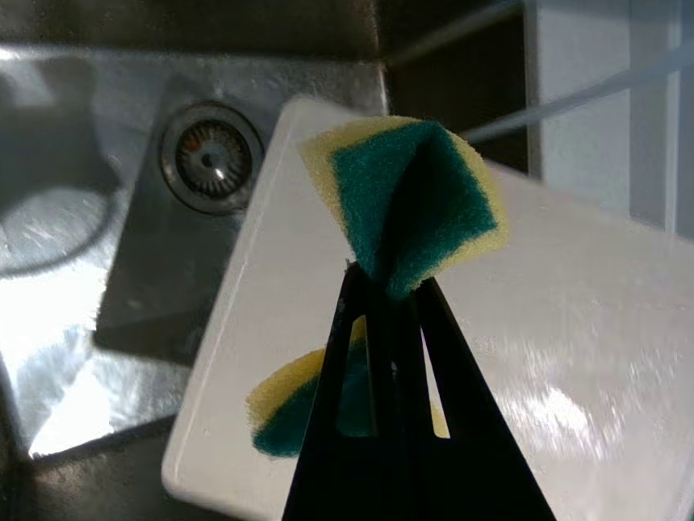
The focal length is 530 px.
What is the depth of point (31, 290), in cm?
47.5
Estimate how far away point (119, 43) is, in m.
0.480
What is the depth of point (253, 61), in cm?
56.8
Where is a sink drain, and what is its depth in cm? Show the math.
Pixel: (210, 142)
Edges: (193, 208), (225, 107)
Apparent size = √((225 − 193)² + (208 − 107)²) = 106 px
Actual size ≈ 11.4 cm
Distance from the camera = focal length × actual size / apparent size = 530 × 11.4 / 106 = 57.0 cm
